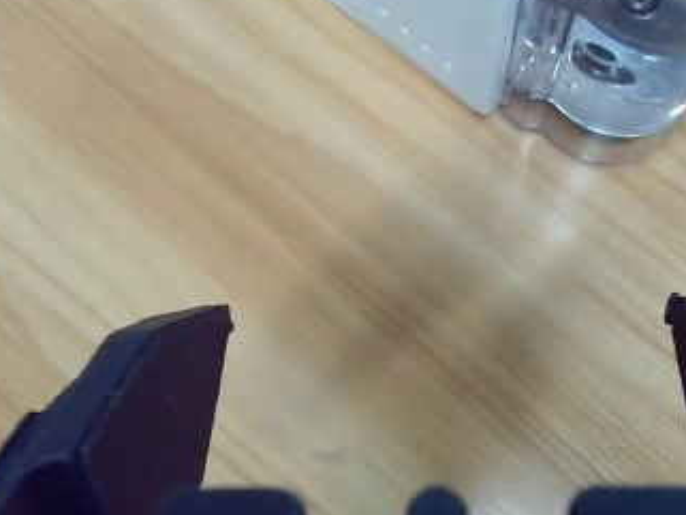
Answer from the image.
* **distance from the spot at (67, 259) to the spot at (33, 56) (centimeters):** 10
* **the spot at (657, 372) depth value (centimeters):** 24
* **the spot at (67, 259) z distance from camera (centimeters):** 29
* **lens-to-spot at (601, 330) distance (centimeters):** 25
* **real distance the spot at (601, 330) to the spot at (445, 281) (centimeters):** 7
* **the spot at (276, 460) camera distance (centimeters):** 25
